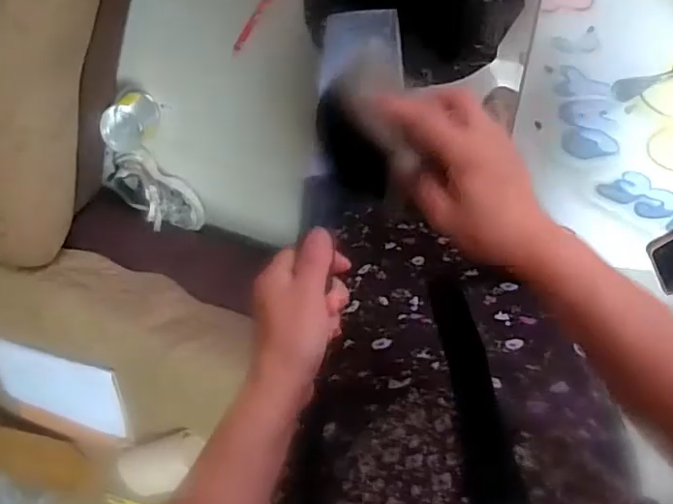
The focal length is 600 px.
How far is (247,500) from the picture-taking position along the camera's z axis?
353 millimetres

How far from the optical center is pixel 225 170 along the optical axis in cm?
120.5

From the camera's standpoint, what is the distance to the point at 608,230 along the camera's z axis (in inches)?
23.28

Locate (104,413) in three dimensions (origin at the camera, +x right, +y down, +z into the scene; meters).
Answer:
(-0.424, 0.294, 0.992)

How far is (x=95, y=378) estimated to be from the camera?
3.177ft

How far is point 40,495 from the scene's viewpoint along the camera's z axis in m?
1.118

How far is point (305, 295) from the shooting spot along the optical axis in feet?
1.261

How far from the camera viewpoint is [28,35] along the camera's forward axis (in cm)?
70.8

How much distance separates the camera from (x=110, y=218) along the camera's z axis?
1.274 meters

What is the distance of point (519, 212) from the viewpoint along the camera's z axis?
349mm
